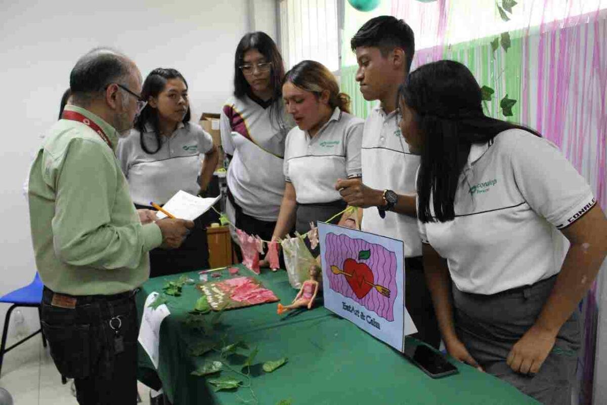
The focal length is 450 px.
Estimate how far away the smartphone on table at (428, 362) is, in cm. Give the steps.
Opposite edges: (417, 342), (456, 373)
Actual size ≈ 12.0 cm
Apparent size = √((456 − 417)² + (373 − 342)²) = 50 px
Distance from the camera = focal length × actual size ÷ apparent size = 450 × 12.0 ÷ 50 = 108.0 cm
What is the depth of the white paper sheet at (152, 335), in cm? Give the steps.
Opposite edges: (153, 291), (157, 369)
Actual size ≈ 26.8 cm
Apparent size = √((157 − 153)² + (369 − 291)²) = 78 px
Distance from the camera = focal length × actual size ÷ apparent size = 450 × 26.8 ÷ 78 = 154.6 cm
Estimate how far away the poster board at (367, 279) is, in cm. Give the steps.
Opposite edges: (319, 223), (402, 351)
Actual size ≈ 41.6 cm
Apparent size = √((402 − 319)² + (351 − 223)²) = 153 px
Distance from the camera = focal length × actual size ÷ apparent size = 450 × 41.6 ÷ 153 = 122.4 cm
